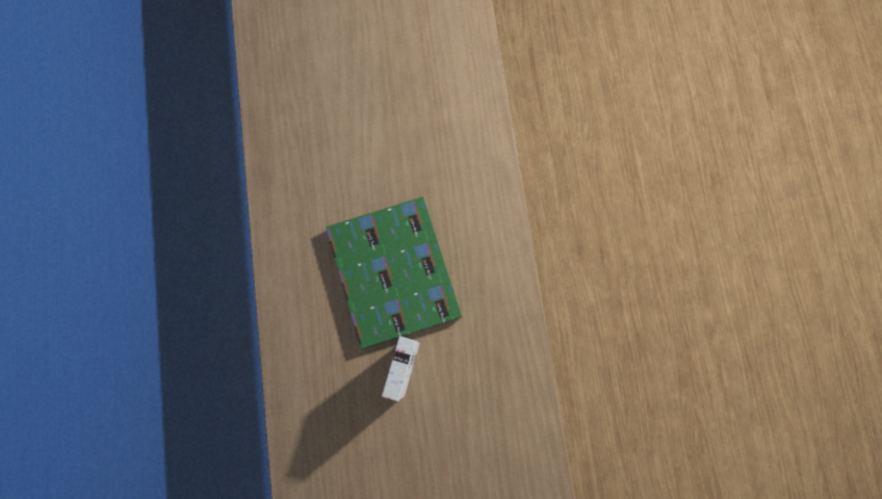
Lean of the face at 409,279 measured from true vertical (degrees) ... 90
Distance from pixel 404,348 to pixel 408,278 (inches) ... 6.5
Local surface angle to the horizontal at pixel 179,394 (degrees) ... 90
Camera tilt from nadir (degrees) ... 10
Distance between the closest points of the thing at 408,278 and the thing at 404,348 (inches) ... 0.2
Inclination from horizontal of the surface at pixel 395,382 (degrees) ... 0
